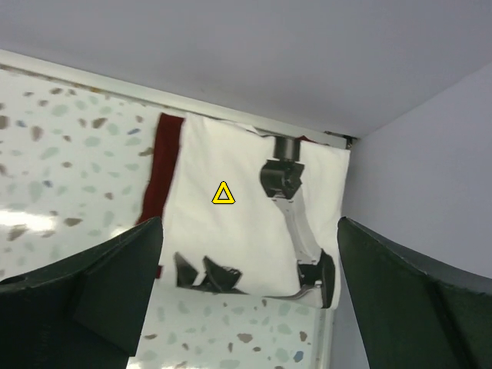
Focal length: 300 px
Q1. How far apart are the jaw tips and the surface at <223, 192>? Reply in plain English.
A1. Close to 23.2 centimetres.

